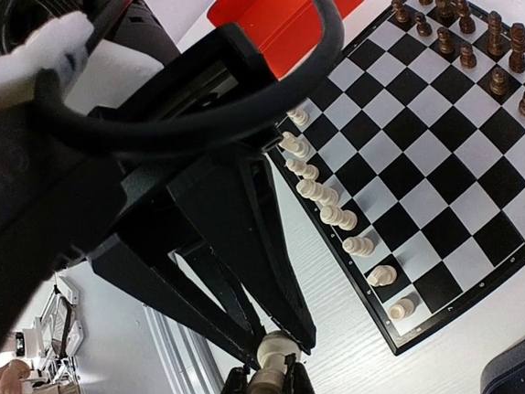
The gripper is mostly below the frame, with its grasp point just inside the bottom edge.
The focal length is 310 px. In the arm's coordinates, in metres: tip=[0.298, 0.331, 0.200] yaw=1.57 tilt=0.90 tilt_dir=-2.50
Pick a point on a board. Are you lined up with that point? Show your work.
Board: pixel (451, 180)
Where the gripper would land if it went straight down: (268, 379)
Gap right in the image: about 0.056 m
Gap up in the image: about 0.109 m
Image right, in the arm's axes = (cos(yaw), sin(yaw)) = (cos(1.57), sin(1.57)) = (0.001, 1.000)
Image up, in the arm's axes = (-sin(yaw), cos(yaw)) = (-1.000, 0.001)
Move = gap right * image right + gap up * image up = 0.056 * (0.001, 1.000) + 0.109 * (-1.000, 0.001) = (-0.109, 0.056) m
Goal = tip + move = (0.298, 0.331) + (-0.109, 0.056) = (0.189, 0.387) m
Distance to move = sqrt((-0.109)^2 + 0.056^2) = 0.123 m
Lined up (within 0.02 m)? 0.123 >= 0.02, so no
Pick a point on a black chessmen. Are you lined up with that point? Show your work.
Black chessmen: pixel (518, 63)
Where the gripper would land if it went straight down: (268, 379)
Gap right in the image: about 0.145 m
Gap up in the image: about 0.196 m
Image right, in the arm's axes = (cos(yaw), sin(yaw)) = (cos(1.57), sin(1.57)) = (0.001, 1.000)
Image up, in the arm's axes = (-sin(yaw), cos(yaw)) = (-1.000, 0.001)
Move = gap right * image right + gap up * image up = 0.145 * (0.001, 1.000) + 0.196 * (-1.000, 0.001) = (-0.196, 0.145) m
Goal = tip + move = (0.298, 0.331) + (-0.196, 0.145) = (0.102, 0.476) m
Distance to move = sqrt((-0.196)^2 + 0.145^2) = 0.244 m
Lined up (within 0.02 m)? 0.244 >= 0.02, so no
